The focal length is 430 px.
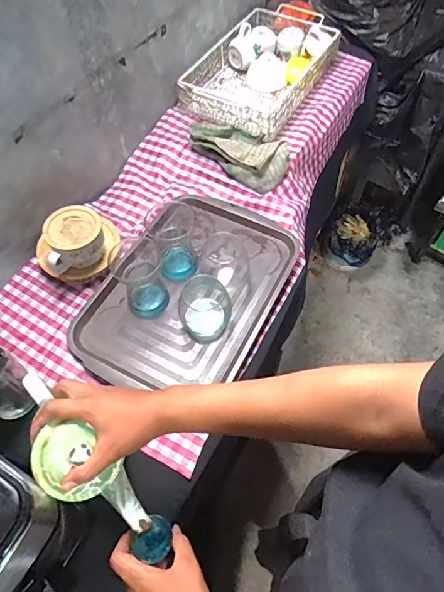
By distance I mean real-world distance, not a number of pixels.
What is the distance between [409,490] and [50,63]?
0.793m

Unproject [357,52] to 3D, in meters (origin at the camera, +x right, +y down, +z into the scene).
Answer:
(0.387, -0.694, 1.179)

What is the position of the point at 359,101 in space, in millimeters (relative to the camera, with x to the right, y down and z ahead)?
(403, -571, 1219)

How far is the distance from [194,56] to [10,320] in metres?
0.774

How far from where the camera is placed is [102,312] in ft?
2.663

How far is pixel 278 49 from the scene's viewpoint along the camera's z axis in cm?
113.9

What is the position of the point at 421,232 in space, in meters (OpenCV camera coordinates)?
(0.821, -0.261, 1.725)

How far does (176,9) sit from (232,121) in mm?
261

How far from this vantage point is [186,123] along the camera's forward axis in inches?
40.79

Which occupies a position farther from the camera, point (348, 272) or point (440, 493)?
point (348, 272)

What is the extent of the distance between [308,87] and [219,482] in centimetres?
112.1

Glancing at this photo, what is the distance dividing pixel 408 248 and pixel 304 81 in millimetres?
1002

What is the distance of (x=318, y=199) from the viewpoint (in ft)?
5.196

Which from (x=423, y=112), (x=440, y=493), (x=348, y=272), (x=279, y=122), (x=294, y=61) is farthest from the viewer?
(x=348, y=272)

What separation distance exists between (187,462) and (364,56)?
46.01 inches

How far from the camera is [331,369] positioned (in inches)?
15.96

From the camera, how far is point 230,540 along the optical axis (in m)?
1.242

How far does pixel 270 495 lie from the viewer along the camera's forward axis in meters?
1.286

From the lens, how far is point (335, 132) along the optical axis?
3.668ft

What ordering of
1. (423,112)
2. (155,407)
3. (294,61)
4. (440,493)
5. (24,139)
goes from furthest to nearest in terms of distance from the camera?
(423,112) → (294,61) → (24,139) → (155,407) → (440,493)

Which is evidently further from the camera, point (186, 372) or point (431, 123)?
point (431, 123)

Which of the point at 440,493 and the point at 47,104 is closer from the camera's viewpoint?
the point at 440,493

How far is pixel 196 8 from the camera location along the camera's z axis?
97.9 centimetres
